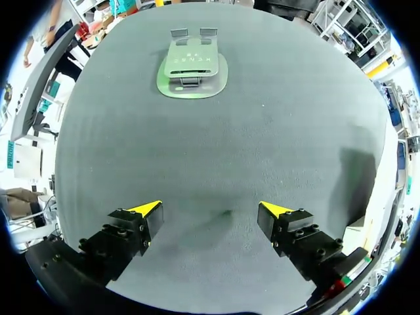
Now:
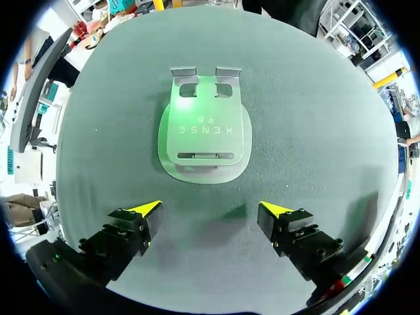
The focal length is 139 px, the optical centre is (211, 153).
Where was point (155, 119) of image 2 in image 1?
[156, 63]
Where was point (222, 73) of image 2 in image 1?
[205, 32]
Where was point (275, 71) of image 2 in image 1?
[248, 37]
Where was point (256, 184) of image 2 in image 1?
[234, 101]
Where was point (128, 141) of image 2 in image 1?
[134, 79]
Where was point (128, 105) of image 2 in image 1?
[137, 59]
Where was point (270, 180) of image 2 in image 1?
[246, 99]
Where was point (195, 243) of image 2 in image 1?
[179, 156]
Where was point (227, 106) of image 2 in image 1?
[207, 48]
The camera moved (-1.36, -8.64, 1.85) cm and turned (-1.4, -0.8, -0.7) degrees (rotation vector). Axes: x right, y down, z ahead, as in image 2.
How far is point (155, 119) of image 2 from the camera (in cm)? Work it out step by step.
Match in image 1: (156, 63)
Lens distortion: too large to triangulate
Depth by eye ≈ 11.9 cm
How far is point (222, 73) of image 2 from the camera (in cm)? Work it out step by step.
Match in image 1: (205, 32)
Lens distortion: too large to triangulate
Depth by eye ≈ 10.1 cm
